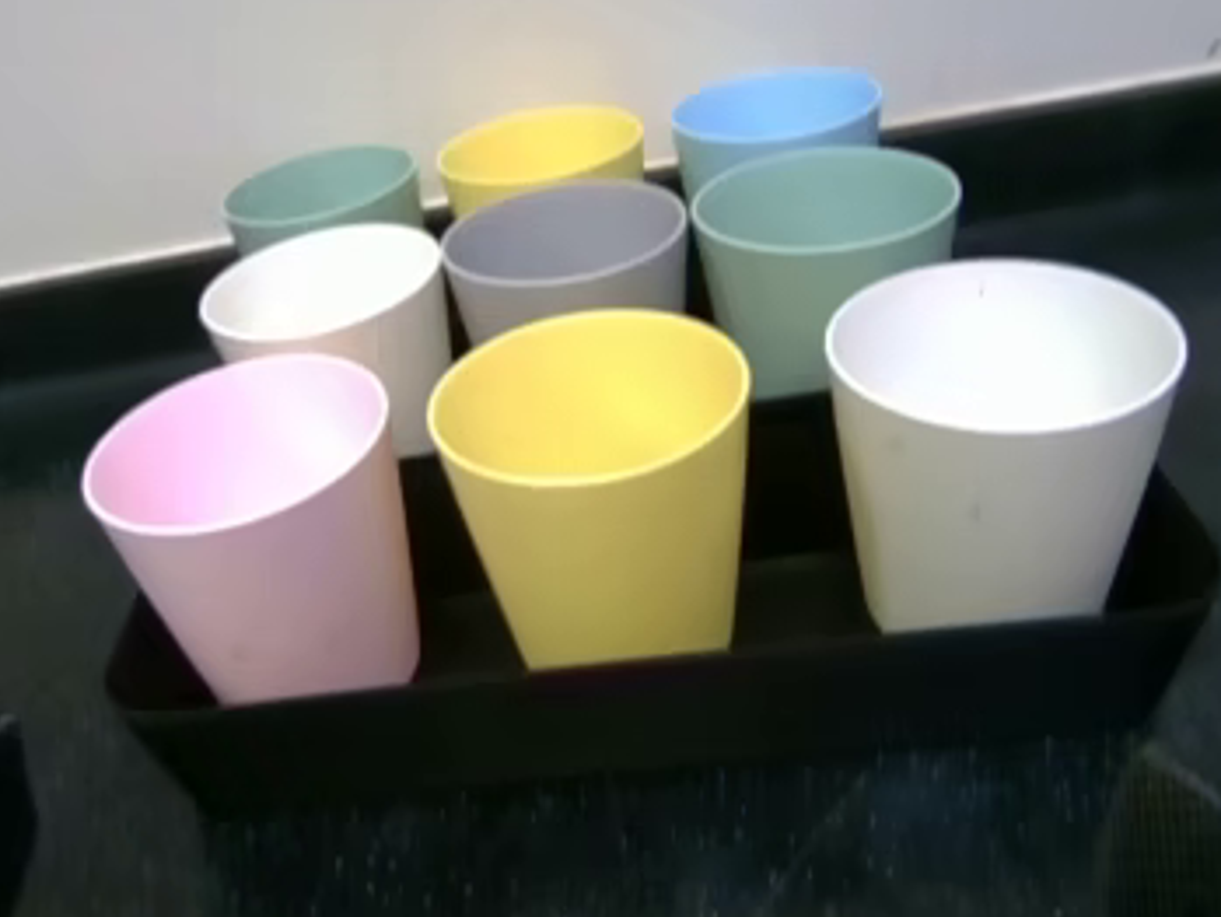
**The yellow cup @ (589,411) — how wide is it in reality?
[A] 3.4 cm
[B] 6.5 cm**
B

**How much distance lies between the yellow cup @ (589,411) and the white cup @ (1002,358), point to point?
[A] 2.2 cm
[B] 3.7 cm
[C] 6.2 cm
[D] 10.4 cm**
D

